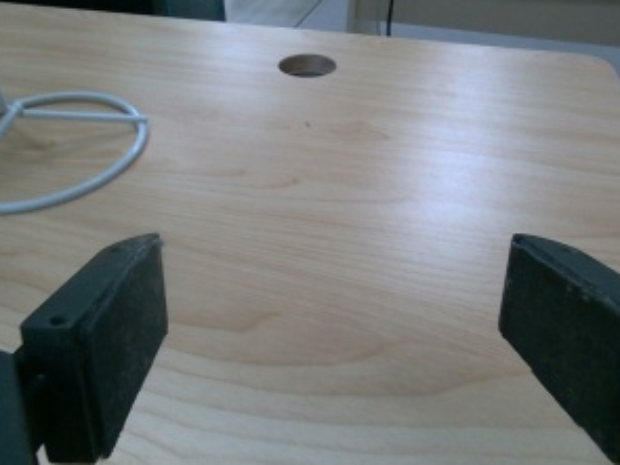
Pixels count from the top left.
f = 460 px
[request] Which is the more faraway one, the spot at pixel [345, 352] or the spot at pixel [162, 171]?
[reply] spot at pixel [162, 171]
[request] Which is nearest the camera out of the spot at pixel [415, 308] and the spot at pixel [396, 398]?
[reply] spot at pixel [396, 398]
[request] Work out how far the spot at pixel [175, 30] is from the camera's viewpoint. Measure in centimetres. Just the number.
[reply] 45.0
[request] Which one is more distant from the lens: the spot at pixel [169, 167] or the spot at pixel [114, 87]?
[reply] spot at pixel [114, 87]
